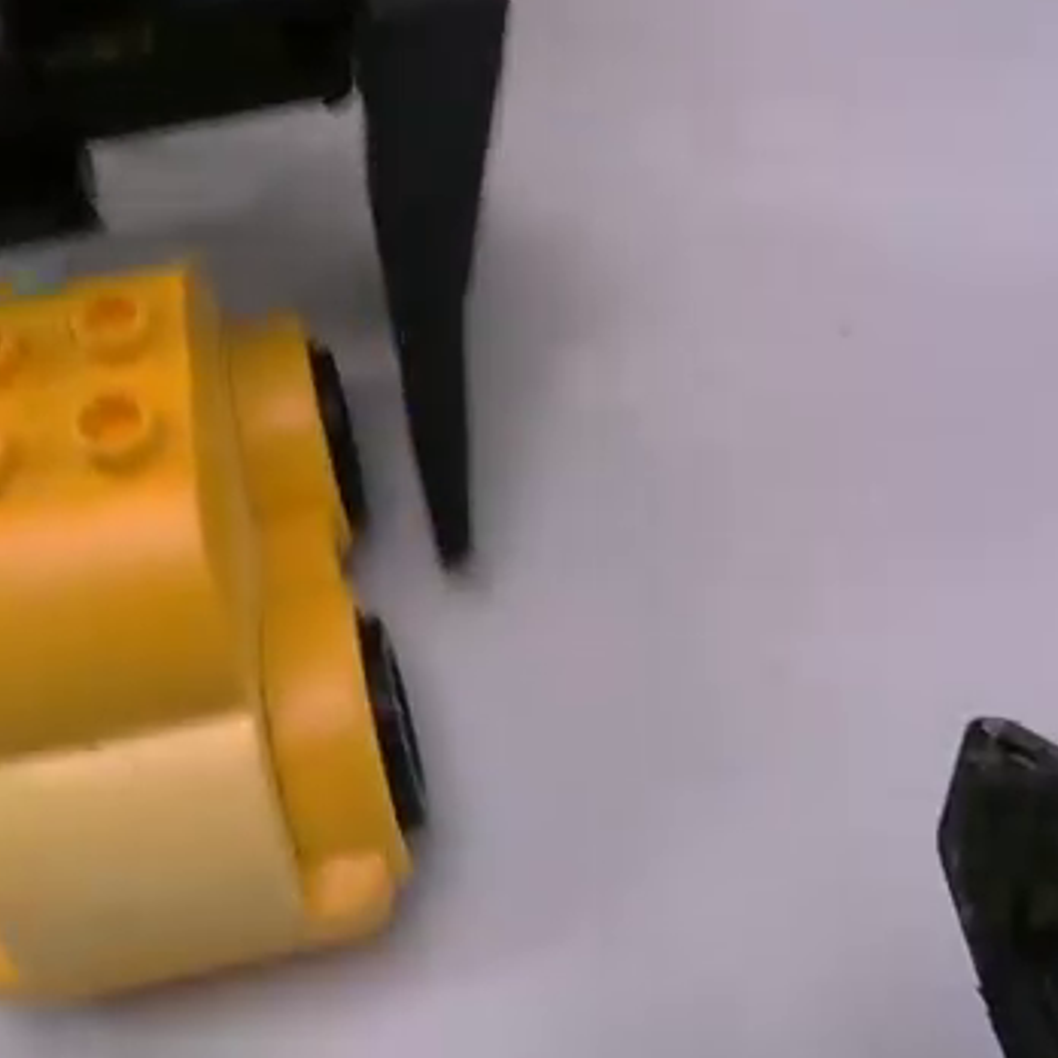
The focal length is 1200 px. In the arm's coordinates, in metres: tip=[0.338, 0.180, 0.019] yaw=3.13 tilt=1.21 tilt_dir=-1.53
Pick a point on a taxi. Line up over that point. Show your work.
Taxi: at (114, 560)
Where the gripper would land: (440, 1007)
Gap right in the picture ≈ -0.027 m
Gap up in the picture ≈ 0.030 m
Picture right, in the arm's axes = (cos(yaw), sin(yaw)) = (cos(3.13), sin(3.13)) = (-1.000, 0.012)
Picture up, in the arm's axes = (-sin(yaw), cos(yaw)) = (-0.012, -1.000)
Move = gap right × picture right + gap up × picture up = -0.027 × (-1.000, 0.012) + 0.030 × (-0.012, -1.000) = (0.027, -0.030) m
Target = tip + move = (0.338, 0.180) + (0.027, -0.030) = (0.365, 0.150) m
Length of the move = √(0.027² + (-0.030)²) = 0.040 m
Already lined up (within 0.02 m)? 0.040 ≥ 0.02, so no
